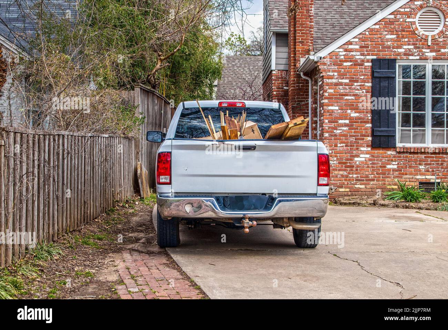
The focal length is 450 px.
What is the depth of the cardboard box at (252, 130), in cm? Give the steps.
Endpoints: (242, 133), (260, 133)
True size: about 25.7 cm
Size in pixels = 260 - 242 = 18 px
Depth = focal length * true size / size in pixels = 450 * 25.7 / 18 = 642.5 cm
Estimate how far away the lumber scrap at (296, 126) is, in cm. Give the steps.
Endpoints: (301, 116), (291, 139)
True size: about 30.9 cm
Size in pixels = sqrt((301 - 291)^2 + (139 - 116)^2) = 25 px
Depth = focal length * true size / size in pixels = 450 * 30.9 / 25 = 556.2 cm
